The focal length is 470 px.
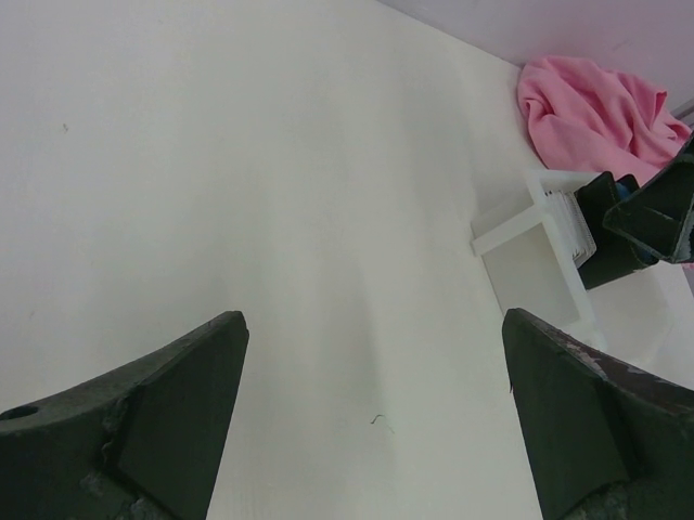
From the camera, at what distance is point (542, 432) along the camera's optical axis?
0.361 feet

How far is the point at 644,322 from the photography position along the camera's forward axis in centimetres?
37.6

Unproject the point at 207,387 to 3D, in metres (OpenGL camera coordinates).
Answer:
(-0.034, -0.031, -0.117)

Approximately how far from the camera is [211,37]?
34.1 centimetres

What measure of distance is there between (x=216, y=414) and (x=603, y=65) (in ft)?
2.09

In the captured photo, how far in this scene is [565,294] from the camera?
0.32 m

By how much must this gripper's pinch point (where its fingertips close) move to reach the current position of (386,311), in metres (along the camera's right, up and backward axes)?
(0.019, -0.017, -0.176)

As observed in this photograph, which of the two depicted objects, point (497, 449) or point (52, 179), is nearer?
point (52, 179)

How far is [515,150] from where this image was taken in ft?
1.60

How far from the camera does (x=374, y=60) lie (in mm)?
425

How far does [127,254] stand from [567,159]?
439 millimetres

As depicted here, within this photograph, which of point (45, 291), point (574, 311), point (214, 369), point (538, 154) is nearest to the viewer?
point (214, 369)

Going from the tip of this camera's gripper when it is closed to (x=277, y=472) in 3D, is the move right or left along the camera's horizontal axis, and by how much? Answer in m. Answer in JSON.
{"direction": "left", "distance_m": 0.046}

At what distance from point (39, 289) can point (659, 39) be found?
0.66m

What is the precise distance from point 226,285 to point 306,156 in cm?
11.9

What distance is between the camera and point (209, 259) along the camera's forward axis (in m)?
0.28

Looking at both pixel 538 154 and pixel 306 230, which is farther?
pixel 538 154

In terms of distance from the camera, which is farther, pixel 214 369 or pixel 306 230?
pixel 306 230

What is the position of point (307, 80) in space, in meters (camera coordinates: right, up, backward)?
(-0.031, 0.142, -0.372)

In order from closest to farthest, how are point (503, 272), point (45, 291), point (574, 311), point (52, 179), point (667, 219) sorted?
point (45, 291) < point (52, 179) < point (667, 219) < point (574, 311) < point (503, 272)

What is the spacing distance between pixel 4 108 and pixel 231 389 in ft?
0.72

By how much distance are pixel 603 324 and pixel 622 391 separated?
380mm

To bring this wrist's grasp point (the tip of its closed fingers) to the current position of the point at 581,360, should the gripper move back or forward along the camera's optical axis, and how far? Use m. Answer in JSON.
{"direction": "back", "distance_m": 0.054}

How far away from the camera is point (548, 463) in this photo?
0.351 feet

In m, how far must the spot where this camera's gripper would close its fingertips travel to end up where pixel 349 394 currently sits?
0.15

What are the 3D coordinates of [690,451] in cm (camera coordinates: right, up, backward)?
(4.5, -2.5, -5.7)

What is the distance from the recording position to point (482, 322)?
36.5 cm
